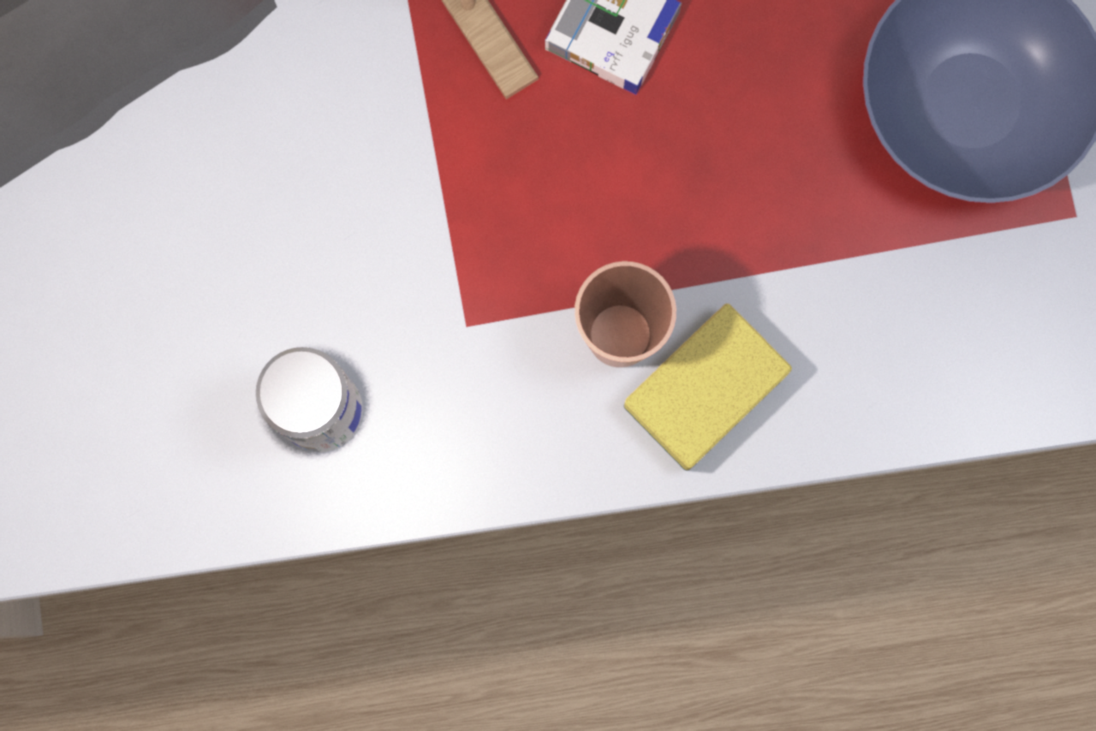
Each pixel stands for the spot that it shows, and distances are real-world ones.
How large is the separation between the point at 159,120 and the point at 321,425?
0.32 metres

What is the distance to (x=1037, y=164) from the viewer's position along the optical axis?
1.51 metres

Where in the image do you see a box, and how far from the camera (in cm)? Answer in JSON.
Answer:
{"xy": [613, 37], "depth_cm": 151.9}

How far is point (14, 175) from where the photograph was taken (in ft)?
4.38

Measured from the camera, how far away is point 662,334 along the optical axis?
1.43m

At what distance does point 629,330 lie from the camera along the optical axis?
1.51 m

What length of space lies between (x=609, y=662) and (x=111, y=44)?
1.09 metres

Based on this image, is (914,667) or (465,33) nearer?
(465,33)

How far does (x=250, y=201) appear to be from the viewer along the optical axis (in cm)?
153.0

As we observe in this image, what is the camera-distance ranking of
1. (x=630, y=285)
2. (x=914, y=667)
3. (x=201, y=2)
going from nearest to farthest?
(x=201, y=2)
(x=630, y=285)
(x=914, y=667)

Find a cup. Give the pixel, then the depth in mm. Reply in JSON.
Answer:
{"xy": [625, 313], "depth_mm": 1512}

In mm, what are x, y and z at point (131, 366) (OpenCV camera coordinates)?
(-326, 1, 1512)

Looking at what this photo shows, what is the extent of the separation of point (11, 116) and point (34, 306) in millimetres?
356

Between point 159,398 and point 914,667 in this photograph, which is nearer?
point 159,398

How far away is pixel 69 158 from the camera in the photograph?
5.035ft

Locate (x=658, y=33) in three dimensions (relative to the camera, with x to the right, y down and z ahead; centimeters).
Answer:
(8.7, -26.1, 151.9)

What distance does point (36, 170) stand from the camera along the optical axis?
1.53 meters

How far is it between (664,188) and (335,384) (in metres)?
0.32

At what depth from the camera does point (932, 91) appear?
1.53 m
